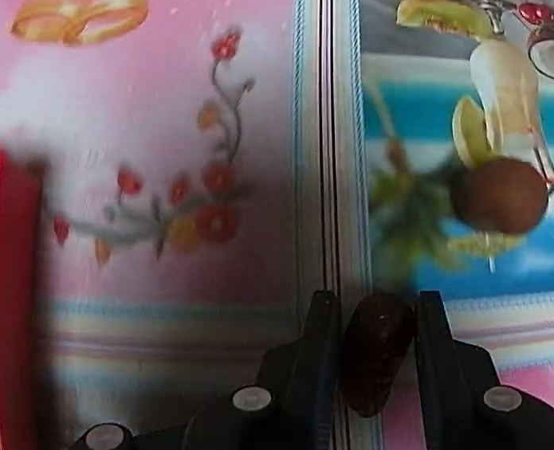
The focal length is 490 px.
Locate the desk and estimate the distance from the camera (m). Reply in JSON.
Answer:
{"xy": [191, 84], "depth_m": 0.149}

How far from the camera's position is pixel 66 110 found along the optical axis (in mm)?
146

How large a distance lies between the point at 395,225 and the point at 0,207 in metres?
0.108

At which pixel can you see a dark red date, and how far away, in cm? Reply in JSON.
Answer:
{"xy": [377, 347], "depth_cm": 11.2}

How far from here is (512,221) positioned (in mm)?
123

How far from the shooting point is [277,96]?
0.150 m

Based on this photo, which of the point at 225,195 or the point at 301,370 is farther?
the point at 225,195

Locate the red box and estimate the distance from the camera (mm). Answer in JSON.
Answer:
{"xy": [14, 276], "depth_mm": 116}

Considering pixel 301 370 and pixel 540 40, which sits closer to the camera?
pixel 301 370

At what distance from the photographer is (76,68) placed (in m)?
0.150

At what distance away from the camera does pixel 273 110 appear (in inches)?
5.84

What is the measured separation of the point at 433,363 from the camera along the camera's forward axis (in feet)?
0.284

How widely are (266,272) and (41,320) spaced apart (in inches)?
2.67

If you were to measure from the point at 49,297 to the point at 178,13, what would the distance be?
0.101 m

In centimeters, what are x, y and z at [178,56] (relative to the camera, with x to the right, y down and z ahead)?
(-3.4, -5.3, 15.2)

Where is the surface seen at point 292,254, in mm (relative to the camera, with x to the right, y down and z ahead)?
(4, 8, 138)

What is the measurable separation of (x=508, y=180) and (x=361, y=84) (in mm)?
58

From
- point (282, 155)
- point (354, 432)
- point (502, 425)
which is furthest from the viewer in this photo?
point (282, 155)

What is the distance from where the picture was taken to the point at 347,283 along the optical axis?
136 millimetres

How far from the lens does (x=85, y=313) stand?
0.429ft
